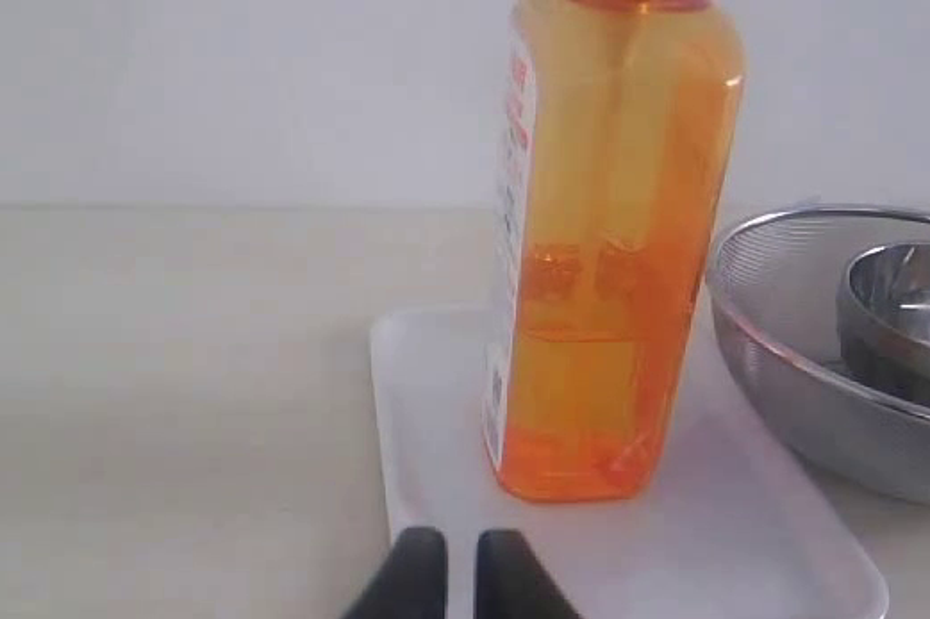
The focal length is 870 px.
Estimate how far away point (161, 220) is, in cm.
64.2
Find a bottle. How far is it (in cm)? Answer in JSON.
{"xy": [623, 90], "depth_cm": 29.2}
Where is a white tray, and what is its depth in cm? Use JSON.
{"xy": [730, 557], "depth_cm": 37.6}
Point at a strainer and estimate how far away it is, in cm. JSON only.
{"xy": [777, 266], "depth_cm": 49.7}
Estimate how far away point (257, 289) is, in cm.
56.2
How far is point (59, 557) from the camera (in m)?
0.362
